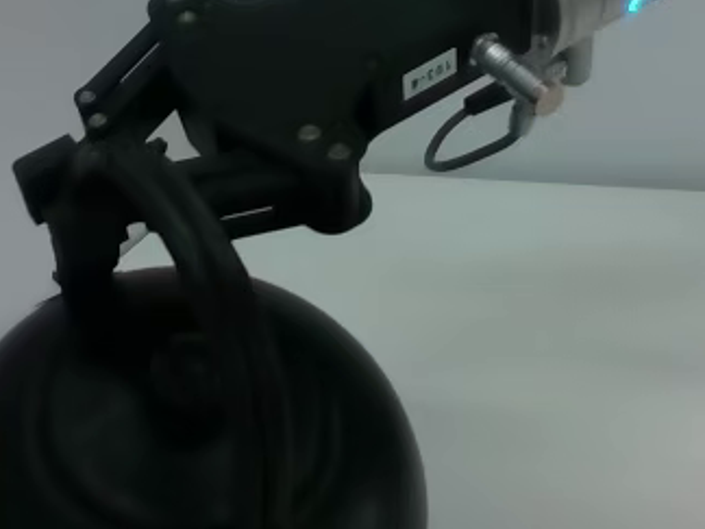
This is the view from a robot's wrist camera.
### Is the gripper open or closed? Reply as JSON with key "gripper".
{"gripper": "closed"}

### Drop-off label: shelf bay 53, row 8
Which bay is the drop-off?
Bay 53

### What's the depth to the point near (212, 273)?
11.2 inches

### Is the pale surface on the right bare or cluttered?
Bare.

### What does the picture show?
A black robot gripper is at the curved black handle of a rounded, shiny black object, with a plain pale surface behind.

